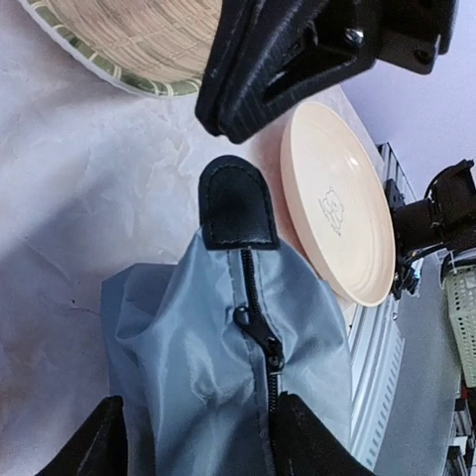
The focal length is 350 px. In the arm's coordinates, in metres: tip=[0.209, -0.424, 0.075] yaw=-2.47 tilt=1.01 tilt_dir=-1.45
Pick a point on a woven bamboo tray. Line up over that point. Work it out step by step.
Woven bamboo tray: at (148, 47)
Going straight down, the gripper lands at: (200, 412)
Error right in the image ≈ 0.005 m, after correcting for the viewing angle (in raw pixels, the point is left of the landing spot)
Error up in the image ≈ 0.203 m
Image right, in the arm's axes = (cos(yaw), sin(yaw)) = (cos(-2.47), sin(-2.47)) = (-0.783, -0.622)
Image up, in the arm's axes = (-sin(yaw), cos(yaw)) = (0.622, -0.783)
Move = error right × image right + error up × image up = 0.005 × (-0.783, -0.622) + 0.203 × (0.622, -0.783) = (0.122, -0.162) m
Goal = tip + move = (0.209, -0.424) + (0.122, -0.162) = (0.331, -0.586) m
Length of the move = √(0.122² + (-0.162)²) = 0.203 m
Lined up to begin with (within 0.02 m)? 0.203 ≥ 0.02, so no
